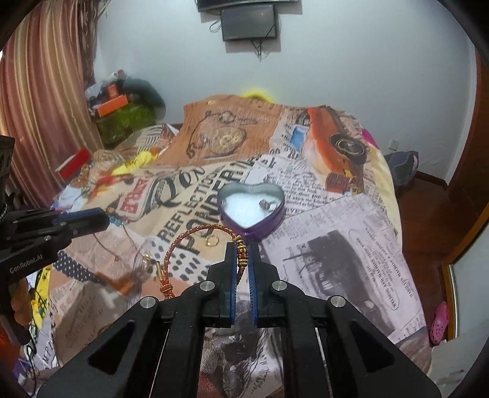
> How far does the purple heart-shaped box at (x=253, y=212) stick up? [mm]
It's 28 millimetres tall.
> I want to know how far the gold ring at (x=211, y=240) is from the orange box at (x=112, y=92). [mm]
About 1605 millimetres, straight-line.
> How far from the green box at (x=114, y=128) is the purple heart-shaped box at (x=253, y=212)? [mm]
It's about 1672 millimetres.
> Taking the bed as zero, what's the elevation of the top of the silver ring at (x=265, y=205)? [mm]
It reaches 26 millimetres.
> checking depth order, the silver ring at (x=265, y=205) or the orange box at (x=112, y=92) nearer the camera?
The silver ring is in front.
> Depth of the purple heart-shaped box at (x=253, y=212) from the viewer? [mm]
Roughly 259 millimetres from the viewpoint.
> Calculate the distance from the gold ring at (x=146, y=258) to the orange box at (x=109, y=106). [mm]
Straight line: 1560 millimetres.
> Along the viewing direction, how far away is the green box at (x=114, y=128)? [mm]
Estimated at 1317 millimetres.
